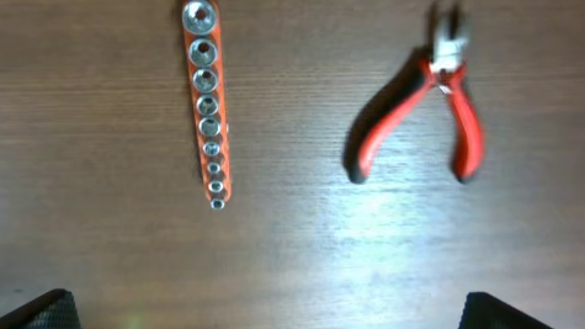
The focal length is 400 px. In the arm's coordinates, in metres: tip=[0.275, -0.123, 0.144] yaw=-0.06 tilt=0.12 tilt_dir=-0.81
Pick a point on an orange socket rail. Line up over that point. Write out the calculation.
Orange socket rail: at (201, 25)
Going straight down, the gripper lands at: (242, 93)
Error right in the picture ≈ -0.018 m
Error up in the picture ≈ 0.041 m
Picture right, in the arm's axes = (cos(yaw), sin(yaw)) = (cos(-0.06), sin(-0.06)) = (0.998, -0.060)
Picture up, in the arm's axes = (-sin(yaw), cos(yaw)) = (0.060, 0.998)
Move = error right · picture right + error up · picture up = -0.018 · (0.998, -0.060) + 0.041 · (0.060, 0.998) = (-0.016, 0.042) m
New position = tip + move = (0.275, -0.123) + (-0.016, 0.042) = (0.259, -0.081) m
Length of the move = √((-0.016)² + 0.042²) = 0.045 m
Lined up already (within 0.02 m)? 0.045 ≥ 0.02, so no
